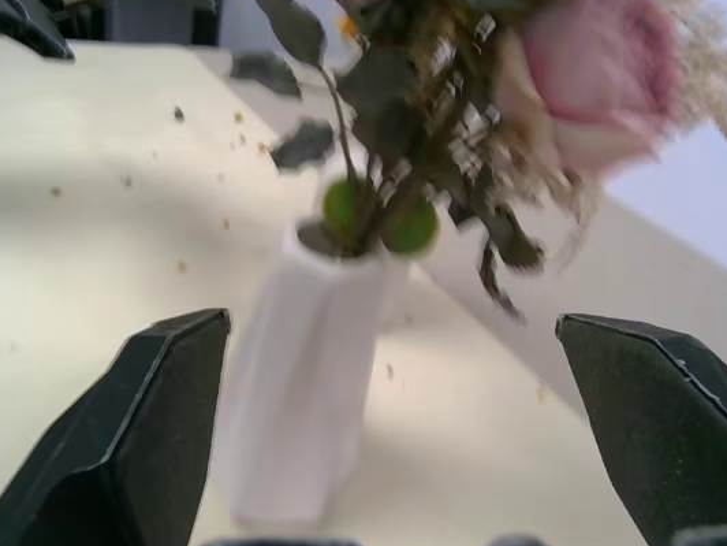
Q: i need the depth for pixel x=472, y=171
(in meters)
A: ~0.166 m.
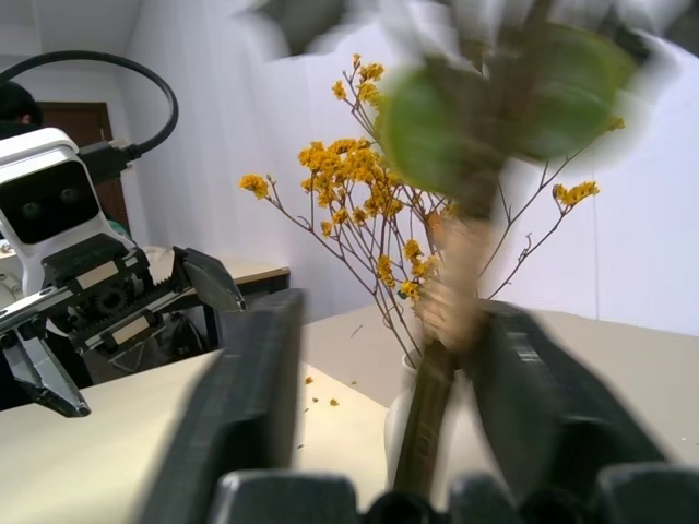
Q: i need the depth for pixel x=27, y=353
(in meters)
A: ~0.176 m.
